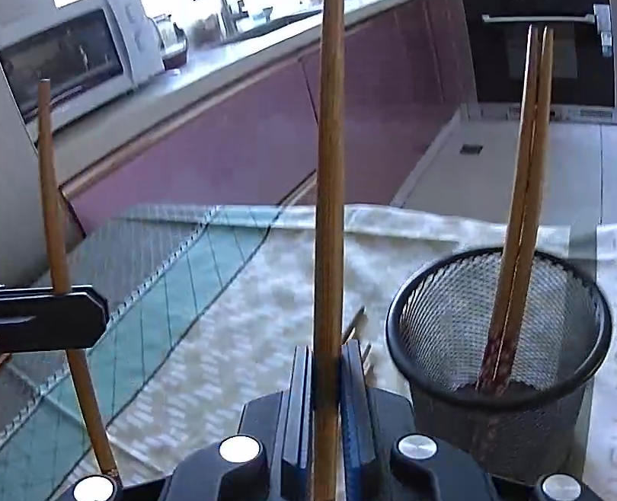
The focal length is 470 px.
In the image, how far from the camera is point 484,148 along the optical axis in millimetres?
2088

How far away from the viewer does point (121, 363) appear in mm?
349

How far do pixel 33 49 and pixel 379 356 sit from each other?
89.0 centimetres

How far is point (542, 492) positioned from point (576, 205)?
1.78 m

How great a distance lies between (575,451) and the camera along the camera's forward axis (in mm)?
196

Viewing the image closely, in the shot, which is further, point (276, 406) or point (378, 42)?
point (378, 42)

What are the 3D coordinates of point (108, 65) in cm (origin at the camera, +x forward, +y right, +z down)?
(90.6, -44.2, -40.5)

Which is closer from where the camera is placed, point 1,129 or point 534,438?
point 534,438

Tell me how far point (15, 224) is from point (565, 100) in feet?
7.85

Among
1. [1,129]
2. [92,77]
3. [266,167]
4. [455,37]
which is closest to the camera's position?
[1,129]

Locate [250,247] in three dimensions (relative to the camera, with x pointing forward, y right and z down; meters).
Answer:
(0.441, -0.055, -0.002)

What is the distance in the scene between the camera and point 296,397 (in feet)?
0.32

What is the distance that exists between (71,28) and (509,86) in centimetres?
209.7

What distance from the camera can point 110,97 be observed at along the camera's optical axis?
3.052ft

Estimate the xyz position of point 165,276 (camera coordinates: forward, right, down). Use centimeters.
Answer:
(43.9, -13.8, 2.5)

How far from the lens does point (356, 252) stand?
0.38m

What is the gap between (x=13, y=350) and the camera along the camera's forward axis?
0.13 metres

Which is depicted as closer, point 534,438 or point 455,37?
point 534,438

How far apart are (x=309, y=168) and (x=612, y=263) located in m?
1.00

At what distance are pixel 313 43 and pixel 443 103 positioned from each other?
1209 millimetres

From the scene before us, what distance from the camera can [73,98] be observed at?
33.73 inches

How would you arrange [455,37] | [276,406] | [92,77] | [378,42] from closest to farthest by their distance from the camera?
[276,406], [92,77], [378,42], [455,37]

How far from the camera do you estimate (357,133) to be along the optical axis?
1.46 m
